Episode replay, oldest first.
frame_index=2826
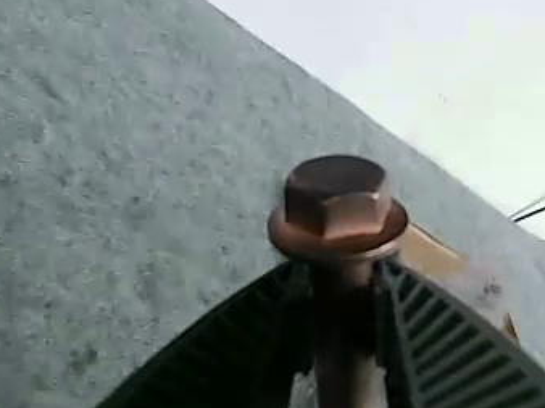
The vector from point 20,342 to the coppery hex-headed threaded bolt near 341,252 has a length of 0.176 m.
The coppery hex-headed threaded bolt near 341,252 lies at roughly 0.115 m from the camera.
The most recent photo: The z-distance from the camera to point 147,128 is 0.381 m.
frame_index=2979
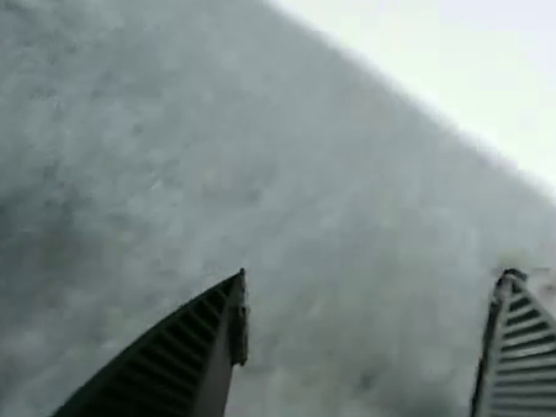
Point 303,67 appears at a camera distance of 0.409 m.
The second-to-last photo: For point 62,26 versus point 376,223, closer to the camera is point 376,223.
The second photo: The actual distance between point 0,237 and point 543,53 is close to 0.441 m.
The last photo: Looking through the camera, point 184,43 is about 0.342 m away.
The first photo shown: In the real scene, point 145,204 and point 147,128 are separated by 0.053 m, point to point.
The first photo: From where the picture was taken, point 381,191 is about 0.114 m away.
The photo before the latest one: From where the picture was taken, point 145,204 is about 0.345 m away.
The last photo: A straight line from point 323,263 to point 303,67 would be 0.178 m long.
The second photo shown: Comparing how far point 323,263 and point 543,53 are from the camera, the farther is point 543,53.
